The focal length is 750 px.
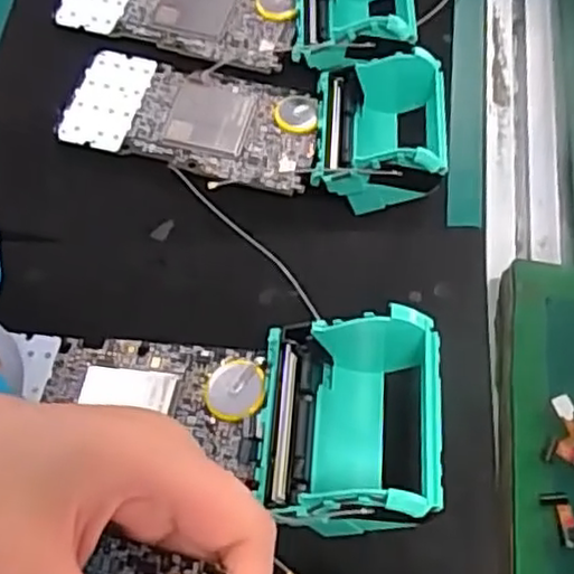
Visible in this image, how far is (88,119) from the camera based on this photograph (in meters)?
0.394

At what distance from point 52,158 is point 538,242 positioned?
25.7cm

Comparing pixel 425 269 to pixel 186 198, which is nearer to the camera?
pixel 425 269

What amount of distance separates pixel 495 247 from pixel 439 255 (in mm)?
102

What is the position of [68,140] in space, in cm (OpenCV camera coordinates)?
(-11.3, -7.6, 38.7)

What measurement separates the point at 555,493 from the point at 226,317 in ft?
0.523

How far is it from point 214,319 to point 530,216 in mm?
196

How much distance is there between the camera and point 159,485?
193mm

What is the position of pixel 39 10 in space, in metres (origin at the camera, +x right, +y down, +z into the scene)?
(-0.140, -0.156, 0.426)

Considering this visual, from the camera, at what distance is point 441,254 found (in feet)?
0.994

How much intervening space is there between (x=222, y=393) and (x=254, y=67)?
0.203 metres

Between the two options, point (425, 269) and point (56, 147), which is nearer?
point (425, 269)

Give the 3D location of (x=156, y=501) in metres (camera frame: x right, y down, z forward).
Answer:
(-0.035, 0.057, 0.195)

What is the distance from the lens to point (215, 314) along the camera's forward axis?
30.5cm

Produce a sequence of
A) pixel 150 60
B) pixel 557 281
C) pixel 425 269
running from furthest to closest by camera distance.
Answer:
pixel 150 60 > pixel 557 281 > pixel 425 269

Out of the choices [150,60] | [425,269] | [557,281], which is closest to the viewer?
[425,269]

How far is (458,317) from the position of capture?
0.294 meters

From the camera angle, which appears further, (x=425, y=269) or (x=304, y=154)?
(x=304, y=154)

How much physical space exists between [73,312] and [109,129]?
0.381 feet

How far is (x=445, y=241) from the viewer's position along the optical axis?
305mm

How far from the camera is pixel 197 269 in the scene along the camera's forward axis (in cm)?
32.5

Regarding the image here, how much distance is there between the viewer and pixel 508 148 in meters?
0.429

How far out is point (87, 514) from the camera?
0.193 metres
